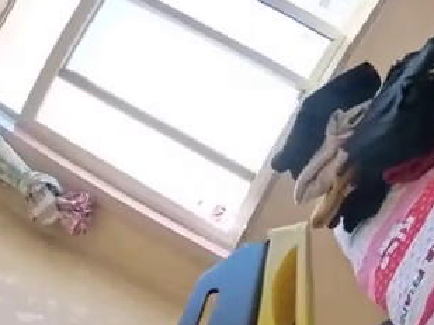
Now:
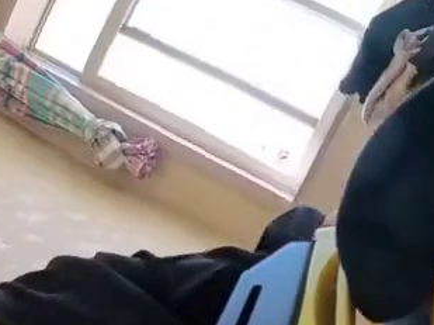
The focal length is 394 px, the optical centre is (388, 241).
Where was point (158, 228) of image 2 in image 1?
[89, 289]
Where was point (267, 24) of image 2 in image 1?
[206, 74]
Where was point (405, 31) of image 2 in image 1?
[338, 111]
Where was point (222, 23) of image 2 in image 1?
[161, 71]
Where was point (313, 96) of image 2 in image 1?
[251, 150]
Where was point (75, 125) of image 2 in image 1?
[10, 177]
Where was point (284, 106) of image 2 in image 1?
[222, 159]
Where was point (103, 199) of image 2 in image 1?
[36, 256]
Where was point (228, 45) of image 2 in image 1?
[166, 95]
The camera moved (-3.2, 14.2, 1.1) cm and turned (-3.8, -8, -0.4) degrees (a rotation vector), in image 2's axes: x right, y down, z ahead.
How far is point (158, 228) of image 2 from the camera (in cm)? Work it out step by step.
In image 1: (89, 289)
Lens distortion: too large to triangulate
Depth by eye ≈ 146.4 cm
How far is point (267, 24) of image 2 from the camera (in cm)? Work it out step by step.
In image 1: (206, 74)
Lens distortion: too large to triangulate
Depth by eye ≈ 168.0 cm
